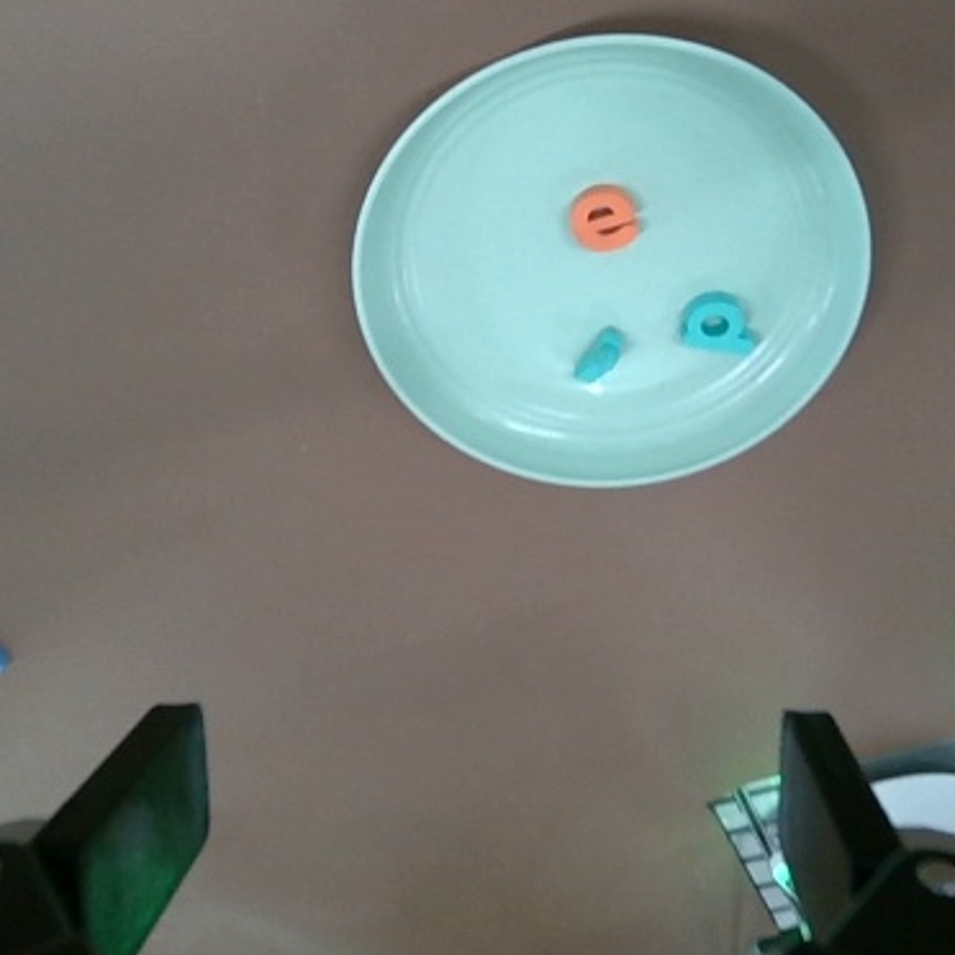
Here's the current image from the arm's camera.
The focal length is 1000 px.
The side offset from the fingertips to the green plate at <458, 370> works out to three centimetres to the left.
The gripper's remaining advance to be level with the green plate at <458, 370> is twenty-six centimetres.
